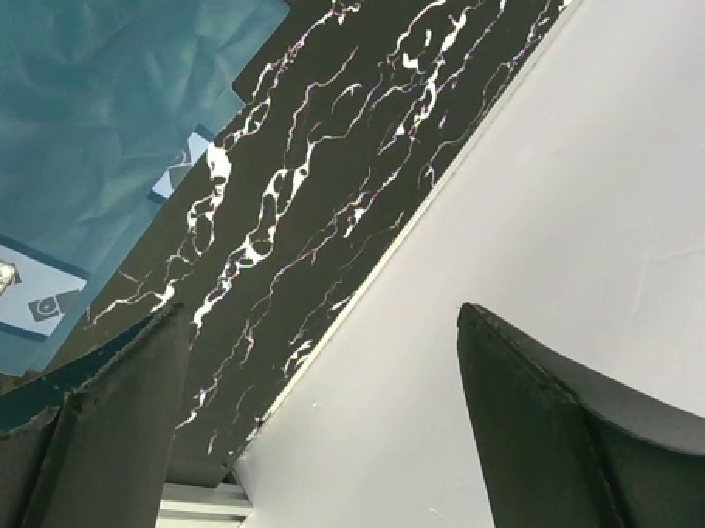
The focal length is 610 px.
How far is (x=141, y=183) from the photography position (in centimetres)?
35.7

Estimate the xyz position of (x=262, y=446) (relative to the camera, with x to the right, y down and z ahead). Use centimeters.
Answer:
(-9.0, 18.0, 60.5)

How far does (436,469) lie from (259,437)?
20.3 centimetres

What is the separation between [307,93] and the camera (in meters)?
0.390

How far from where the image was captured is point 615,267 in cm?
45.0

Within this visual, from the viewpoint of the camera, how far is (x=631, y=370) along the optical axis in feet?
1.390

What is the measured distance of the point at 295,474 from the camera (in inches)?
22.66

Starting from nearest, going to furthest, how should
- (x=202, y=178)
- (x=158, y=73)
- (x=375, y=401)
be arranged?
1. (x=158, y=73)
2. (x=202, y=178)
3. (x=375, y=401)

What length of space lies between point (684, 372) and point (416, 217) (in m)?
0.221

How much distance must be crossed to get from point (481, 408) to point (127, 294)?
0.320 m

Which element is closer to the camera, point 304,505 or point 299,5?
point 299,5

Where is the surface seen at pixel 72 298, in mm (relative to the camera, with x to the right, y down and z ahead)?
(-176, 21, 373)

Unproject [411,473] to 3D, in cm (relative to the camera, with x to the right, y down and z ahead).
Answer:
(4.7, 16.9, 50.0)

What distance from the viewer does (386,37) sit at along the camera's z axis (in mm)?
401

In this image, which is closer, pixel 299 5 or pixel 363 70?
pixel 299 5

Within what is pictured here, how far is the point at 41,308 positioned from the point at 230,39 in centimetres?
20.0

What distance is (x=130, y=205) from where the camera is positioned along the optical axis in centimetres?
36.1

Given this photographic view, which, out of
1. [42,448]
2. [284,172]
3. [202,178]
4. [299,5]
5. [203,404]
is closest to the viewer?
[42,448]

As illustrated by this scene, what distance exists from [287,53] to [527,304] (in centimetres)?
26.6

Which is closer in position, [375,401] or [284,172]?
[284,172]

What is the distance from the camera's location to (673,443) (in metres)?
0.066

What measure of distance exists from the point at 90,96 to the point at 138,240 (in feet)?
0.325

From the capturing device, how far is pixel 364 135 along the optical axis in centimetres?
43.3
